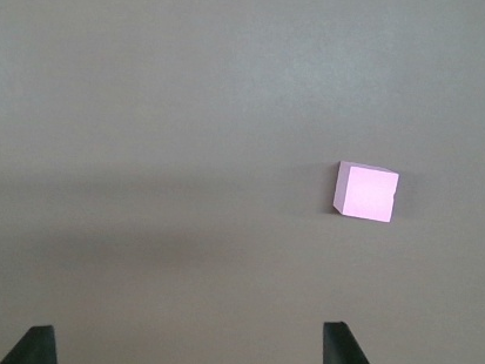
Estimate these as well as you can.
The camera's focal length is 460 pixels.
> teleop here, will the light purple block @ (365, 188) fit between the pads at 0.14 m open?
yes
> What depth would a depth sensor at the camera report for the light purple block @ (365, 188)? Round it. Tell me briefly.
About 0.57 m.
